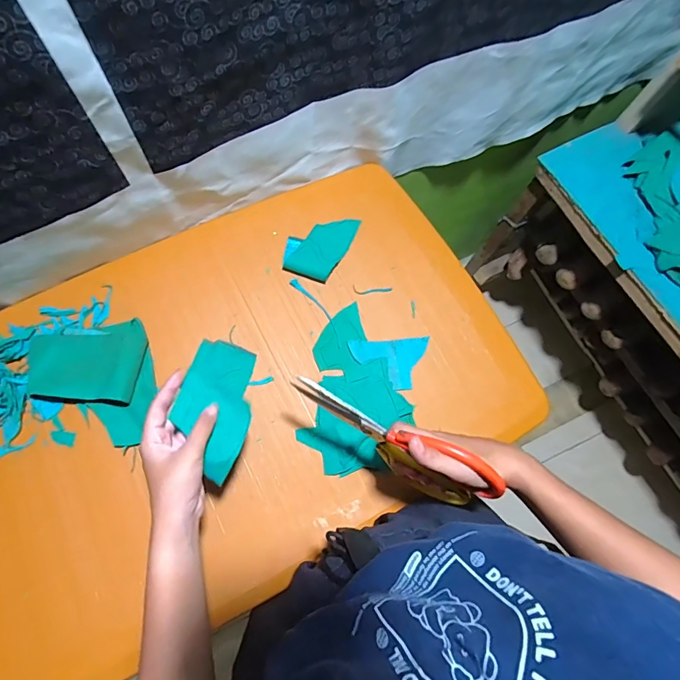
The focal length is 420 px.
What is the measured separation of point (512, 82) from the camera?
24.96 inches

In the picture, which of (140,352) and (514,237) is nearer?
(140,352)

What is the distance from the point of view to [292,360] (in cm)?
56.1

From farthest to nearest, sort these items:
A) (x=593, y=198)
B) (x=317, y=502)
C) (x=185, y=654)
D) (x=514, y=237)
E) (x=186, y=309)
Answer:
(x=514, y=237) > (x=593, y=198) > (x=186, y=309) > (x=317, y=502) > (x=185, y=654)

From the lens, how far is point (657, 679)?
0.178 meters

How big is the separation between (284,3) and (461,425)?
1.657 feet

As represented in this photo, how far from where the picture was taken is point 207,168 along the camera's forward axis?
0.515 metres

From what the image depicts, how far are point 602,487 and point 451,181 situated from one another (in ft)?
3.243

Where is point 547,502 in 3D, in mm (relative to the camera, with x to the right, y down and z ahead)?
(175, 138, 376)

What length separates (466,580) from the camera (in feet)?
0.874

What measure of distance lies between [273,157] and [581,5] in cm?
43.9

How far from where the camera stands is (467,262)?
1146 mm

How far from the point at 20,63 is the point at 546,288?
117.1 cm

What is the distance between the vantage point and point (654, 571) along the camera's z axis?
1.128 feet

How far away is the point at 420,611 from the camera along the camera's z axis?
0.246 metres

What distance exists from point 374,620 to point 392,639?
0.051 feet

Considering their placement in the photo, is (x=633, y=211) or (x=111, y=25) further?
(x=633, y=211)

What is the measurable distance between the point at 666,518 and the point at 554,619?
1.361 m

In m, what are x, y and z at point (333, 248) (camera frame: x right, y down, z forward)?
(-0.012, -0.135, 0.614)

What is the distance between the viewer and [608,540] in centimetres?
35.9

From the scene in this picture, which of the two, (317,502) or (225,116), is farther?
(317,502)

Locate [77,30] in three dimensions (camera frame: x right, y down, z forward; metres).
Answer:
(-0.202, -0.238, 0.300)

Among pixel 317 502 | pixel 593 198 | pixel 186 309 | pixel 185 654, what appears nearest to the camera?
pixel 185 654
